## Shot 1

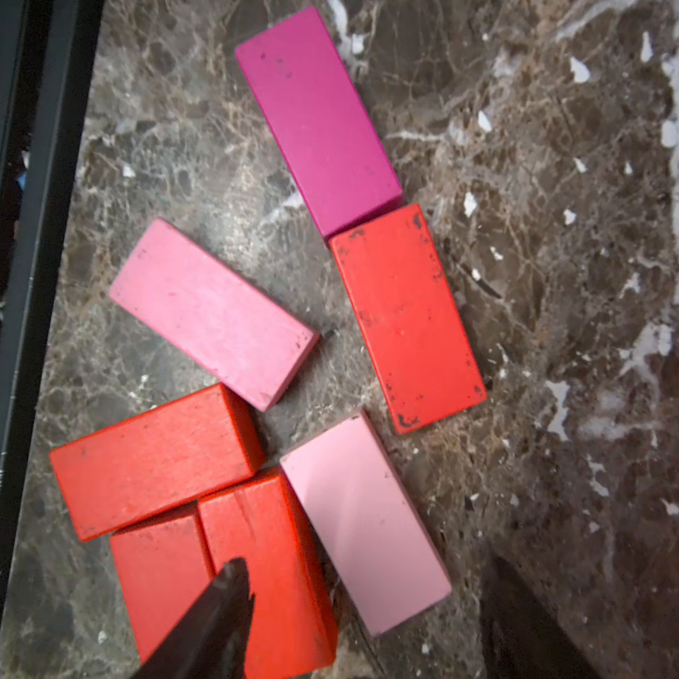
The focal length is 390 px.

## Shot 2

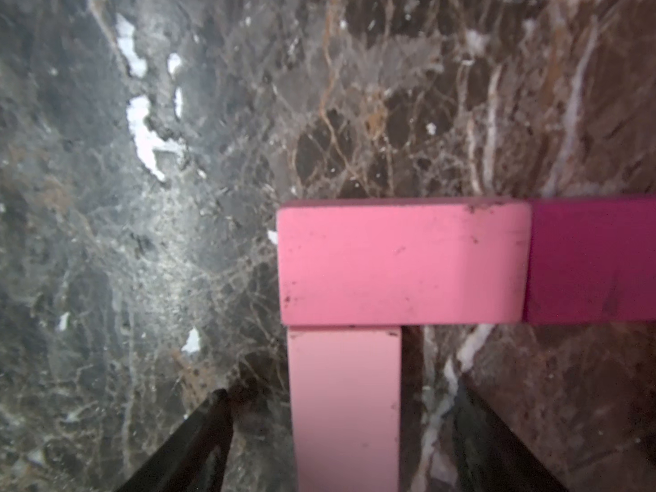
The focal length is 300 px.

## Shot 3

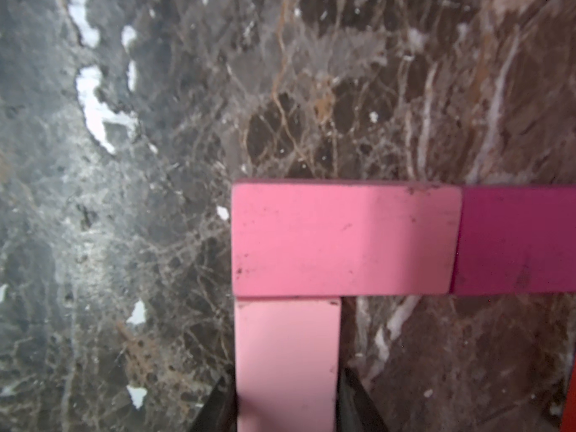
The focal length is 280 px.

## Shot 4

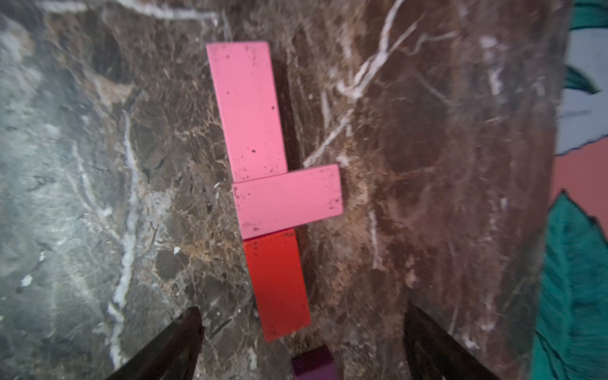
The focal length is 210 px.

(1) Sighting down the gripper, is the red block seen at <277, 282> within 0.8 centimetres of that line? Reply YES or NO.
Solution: NO
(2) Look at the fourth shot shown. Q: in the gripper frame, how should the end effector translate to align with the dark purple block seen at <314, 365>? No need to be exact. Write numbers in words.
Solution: one centimetre right, then seven centimetres down
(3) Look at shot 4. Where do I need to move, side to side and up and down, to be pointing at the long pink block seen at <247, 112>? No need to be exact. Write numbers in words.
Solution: three centimetres left, then seven centimetres up
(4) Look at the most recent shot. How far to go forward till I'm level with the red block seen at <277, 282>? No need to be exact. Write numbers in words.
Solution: three centimetres
